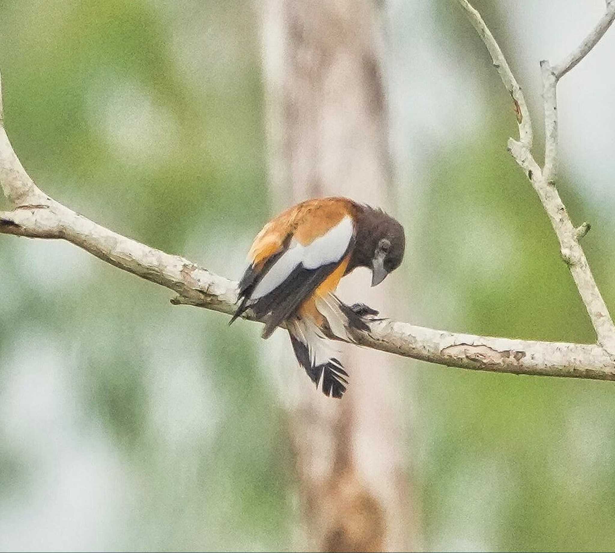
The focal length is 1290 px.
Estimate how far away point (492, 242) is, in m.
1.01
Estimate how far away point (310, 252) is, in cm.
87.5
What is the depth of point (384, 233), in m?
0.92
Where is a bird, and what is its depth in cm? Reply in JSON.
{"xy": [315, 276], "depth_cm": 87.0}
